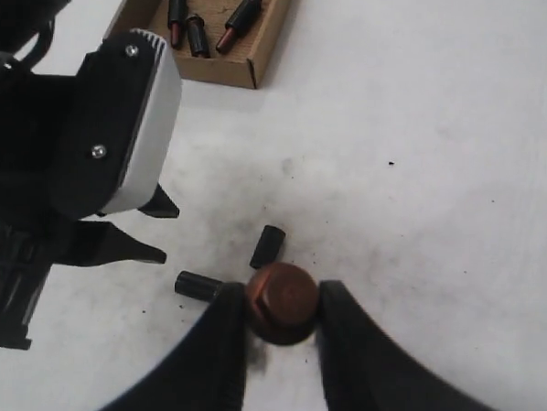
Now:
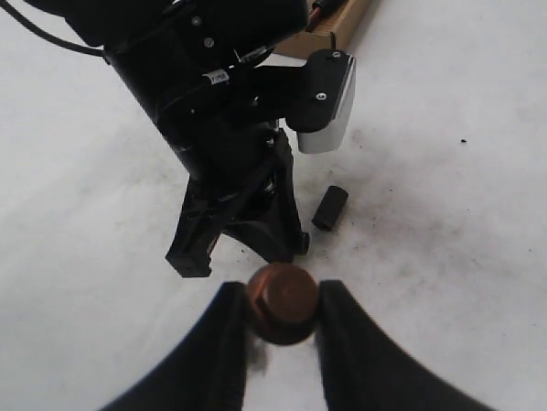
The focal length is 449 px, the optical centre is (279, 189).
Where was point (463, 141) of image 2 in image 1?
[391, 163]
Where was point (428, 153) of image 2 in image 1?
[358, 179]
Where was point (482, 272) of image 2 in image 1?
[422, 299]
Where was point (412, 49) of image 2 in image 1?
[331, 69]
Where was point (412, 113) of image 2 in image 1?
[339, 138]
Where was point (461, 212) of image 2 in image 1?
[396, 239]
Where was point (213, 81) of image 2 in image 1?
moved
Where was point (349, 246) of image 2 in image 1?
hidden
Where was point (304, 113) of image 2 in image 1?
moved
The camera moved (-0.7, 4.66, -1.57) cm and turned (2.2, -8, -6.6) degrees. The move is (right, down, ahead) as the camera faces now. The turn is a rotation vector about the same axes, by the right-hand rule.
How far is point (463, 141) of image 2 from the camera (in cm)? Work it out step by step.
Same point in image 1: (391, 163)
Lens distortion: small
Without the rotation = (391, 163) rotated by (-2.2, 8, 6.6) degrees = (462, 197)
Disparity in y = 197 - 141 = 56 px
Pixels from centre = 197 - 189 = 8 px
Depth = (focal length × move down - pixels from centre × move ahead) / disparity = (449 × 4.66 - 8 × (-1.57)) / 56 = (2092.34 - (-12.56)) / 56 = 2104.9 / 56 = 37.6 cm
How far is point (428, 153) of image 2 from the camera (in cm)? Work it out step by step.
Same point in image 1: (358, 179)
Lens distortion: small
Without the rotation = (358, 179) rotated by (-2.2, 8, 6.6) degrees = (424, 209)
Disparity in y = 209 - 153 = 56 px
Pixels from centre = 209 - 189 = 20 px
Depth = (focal length × move down - pixels from centre × move ahead) / disparity = (449 × 4.66 - 20 × (-1.57)) / 56 = (2092.34 - (-31.4)) / 56 = 2123.74 / 56 = 37.9 cm
